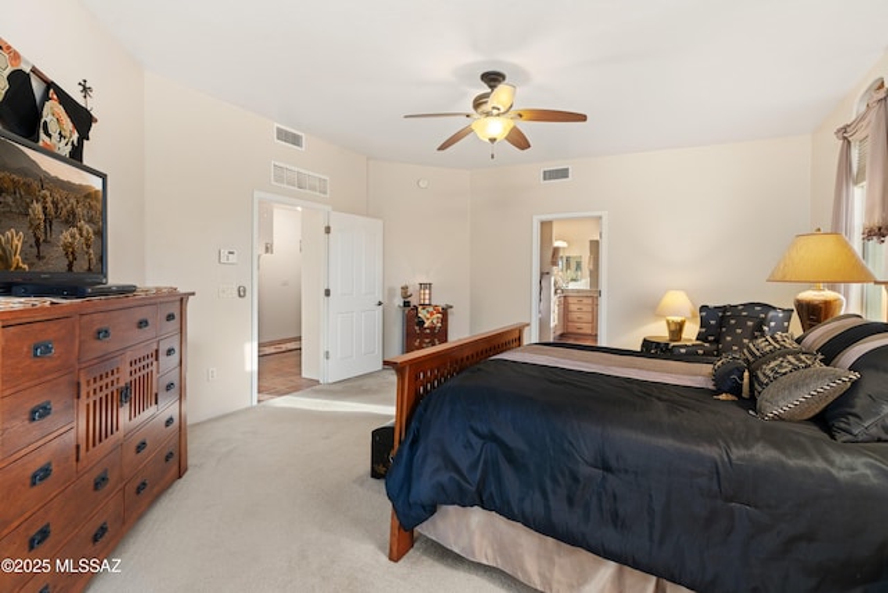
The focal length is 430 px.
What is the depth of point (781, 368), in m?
1.631
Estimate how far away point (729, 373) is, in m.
1.779
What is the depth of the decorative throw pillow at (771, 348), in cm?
193.6
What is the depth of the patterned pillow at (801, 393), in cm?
140.3
